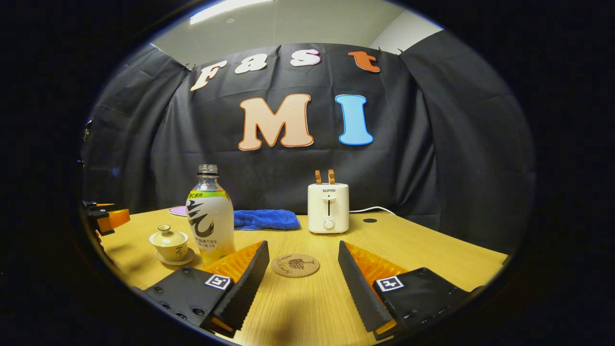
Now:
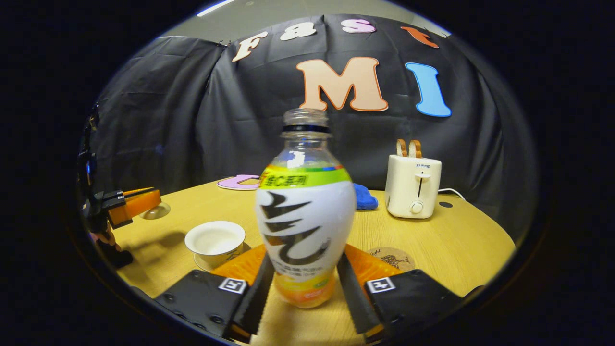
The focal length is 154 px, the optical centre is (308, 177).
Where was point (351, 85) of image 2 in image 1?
[283, 123]
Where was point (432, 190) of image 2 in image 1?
[341, 208]
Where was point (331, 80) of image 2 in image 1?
[267, 118]
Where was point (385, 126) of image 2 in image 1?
[311, 159]
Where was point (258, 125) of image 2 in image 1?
[204, 157]
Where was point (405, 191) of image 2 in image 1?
[317, 211]
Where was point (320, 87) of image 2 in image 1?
[257, 126]
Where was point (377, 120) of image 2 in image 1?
[303, 154]
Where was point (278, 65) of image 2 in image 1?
[226, 101]
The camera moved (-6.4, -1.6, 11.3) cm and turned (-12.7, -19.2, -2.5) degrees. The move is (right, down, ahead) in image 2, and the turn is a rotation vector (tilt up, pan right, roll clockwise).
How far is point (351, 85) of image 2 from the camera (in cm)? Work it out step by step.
Match in image 1: (283, 123)
Lens distortion: too large to triangulate
Estimated depth: about 52.7 cm
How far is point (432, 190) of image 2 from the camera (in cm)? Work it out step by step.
Match in image 1: (341, 208)
Lens distortion: too large to triangulate
Estimated depth: about 29.8 cm
